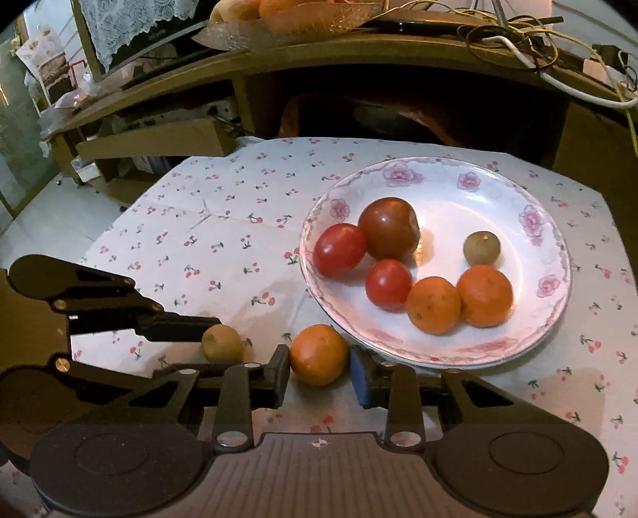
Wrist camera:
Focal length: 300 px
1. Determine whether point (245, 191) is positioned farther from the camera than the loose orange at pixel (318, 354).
Yes
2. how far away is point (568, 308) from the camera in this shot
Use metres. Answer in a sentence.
That's 0.151 m.
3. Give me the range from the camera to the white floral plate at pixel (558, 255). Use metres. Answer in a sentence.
That's 0.146 m.
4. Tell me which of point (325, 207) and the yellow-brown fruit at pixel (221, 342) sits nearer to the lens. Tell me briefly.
Looks like the yellow-brown fruit at pixel (221, 342).
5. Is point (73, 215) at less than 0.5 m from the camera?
No
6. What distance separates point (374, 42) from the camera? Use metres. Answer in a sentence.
I'd say 0.217 m.
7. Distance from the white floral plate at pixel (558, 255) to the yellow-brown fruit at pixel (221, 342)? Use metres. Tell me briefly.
Around 0.218 m, point to point.
